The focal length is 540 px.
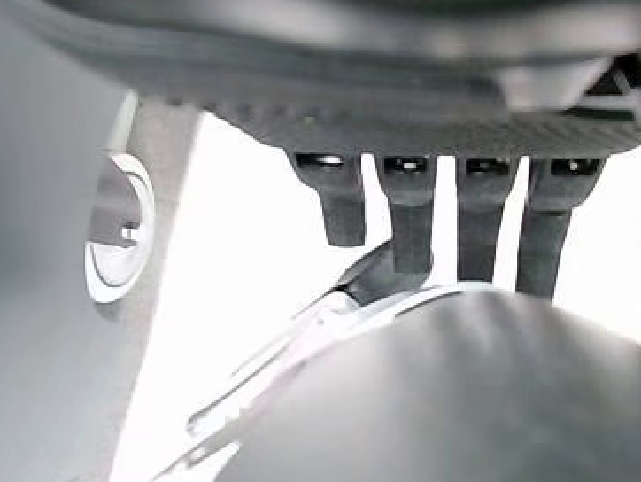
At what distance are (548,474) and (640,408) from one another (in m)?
0.02

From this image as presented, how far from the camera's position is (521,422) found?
6.6 centimetres

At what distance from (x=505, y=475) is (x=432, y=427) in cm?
1.2

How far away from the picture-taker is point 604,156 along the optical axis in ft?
0.28

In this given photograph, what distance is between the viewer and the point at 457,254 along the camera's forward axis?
0.485 ft

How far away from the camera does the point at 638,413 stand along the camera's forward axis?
0.209ft

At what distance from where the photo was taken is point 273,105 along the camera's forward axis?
71 millimetres

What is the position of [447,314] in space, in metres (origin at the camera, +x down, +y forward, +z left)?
(0.013, 0.093, -0.022)

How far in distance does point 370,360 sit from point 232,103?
0.04m

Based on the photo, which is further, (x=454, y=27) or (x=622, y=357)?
(x=622, y=357)

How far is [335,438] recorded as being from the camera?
74mm

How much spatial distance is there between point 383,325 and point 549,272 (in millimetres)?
62

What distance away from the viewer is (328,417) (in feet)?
0.26

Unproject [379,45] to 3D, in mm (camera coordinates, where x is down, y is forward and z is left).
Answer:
(-20, 57, -6)

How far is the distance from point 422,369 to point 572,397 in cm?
2.3

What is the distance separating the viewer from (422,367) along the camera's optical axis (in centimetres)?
8.0

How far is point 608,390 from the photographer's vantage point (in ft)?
0.22

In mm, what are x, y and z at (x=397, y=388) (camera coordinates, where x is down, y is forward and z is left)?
(22, 77, -11)

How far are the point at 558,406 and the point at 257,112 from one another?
0.06 metres
